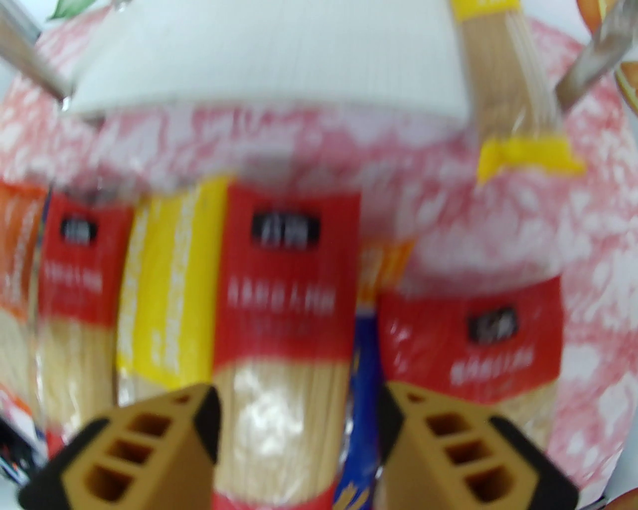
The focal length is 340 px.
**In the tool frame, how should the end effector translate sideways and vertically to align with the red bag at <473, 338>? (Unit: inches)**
right 4.5 / down 2.4

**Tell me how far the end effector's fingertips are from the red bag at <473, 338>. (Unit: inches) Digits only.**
6.1

